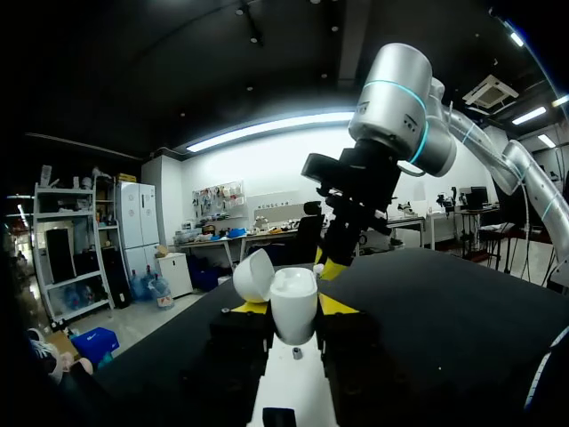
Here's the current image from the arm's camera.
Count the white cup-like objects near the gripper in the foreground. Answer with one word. Two
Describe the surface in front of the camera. It is a wide, dark, nearly black tabletop.
I'd like the distance from the camera to the point at <293, 294>. About 92 millimeters
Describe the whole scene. A wide-angle view shows a workshop or lab with a dark ceiling, white walls and bright strip lights. A silver-white robot arm with a black gripper reaches over a dark table, near two white cup-like objects in the foreground. Shelves, a white fridge-like cabinet and cluttered workbenches stand in the background.
